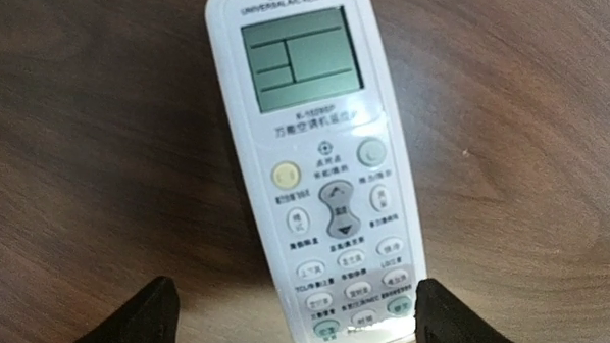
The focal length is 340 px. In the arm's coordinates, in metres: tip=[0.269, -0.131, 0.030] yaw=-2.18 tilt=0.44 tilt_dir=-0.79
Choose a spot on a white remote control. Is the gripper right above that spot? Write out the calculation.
White remote control: at (300, 57)
Going straight down, the gripper lands at: (295, 294)
Error right in the image: about 0.000 m
Error up in the image: about 0.071 m
Image right, in the arm's axes = (cos(yaw), sin(yaw)) = (cos(-2.18), sin(-2.18)) = (-0.572, -0.820)
Image up, in the arm's axes = (-sin(yaw), cos(yaw)) = (0.820, -0.572)
Move = error right * image right + error up * image up = 0.000 * (-0.572, -0.820) + 0.071 * (0.820, -0.572) = (0.058, -0.041) m
New position = tip + move = (0.269, -0.131) + (0.058, -0.041) = (0.327, -0.172) m
Distance to move = sqrt(0.058^2 + (-0.041)^2) = 0.071 m
Lined up (within 0.02 m)? 0.071 >= 0.02, so no
